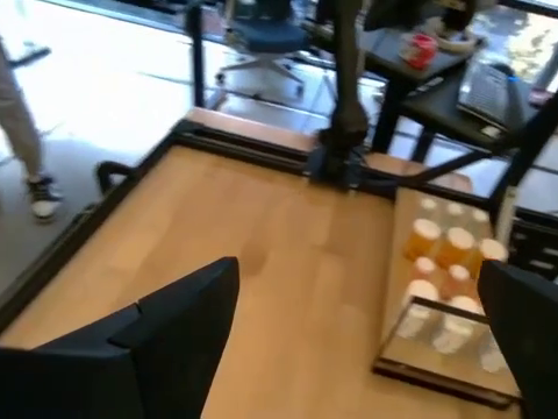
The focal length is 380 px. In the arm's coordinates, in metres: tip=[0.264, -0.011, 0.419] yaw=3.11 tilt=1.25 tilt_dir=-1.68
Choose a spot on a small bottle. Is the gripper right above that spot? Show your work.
Small bottle: at (413, 326)
Where the gripper would land: below the image
Offset right in the image ≈ 0.188 m
Offset up in the image ≈ 0.229 m
Image right, in the arm's axes = (cos(yaw), sin(yaw)) = (cos(3.11), sin(3.11)) = (-1.000, 0.032)
Image up, in the arm's axes = (-sin(yaw), cos(yaw)) = (-0.032, -1.000)
Move = offset right * image right + offset up * image up = 0.188 * (-1.000, 0.032) + 0.229 * (-0.032, -1.000) = (-0.195, -0.223) m
Goal = tip + move = (0.264, -0.011) + (-0.195, -0.223) = (0.069, -0.234) m
Distance to move = sqrt((-0.195)^2 + (-0.223)^2) = 0.296 m
Lined up (within 0.02 m)? 0.296 >= 0.02, so no
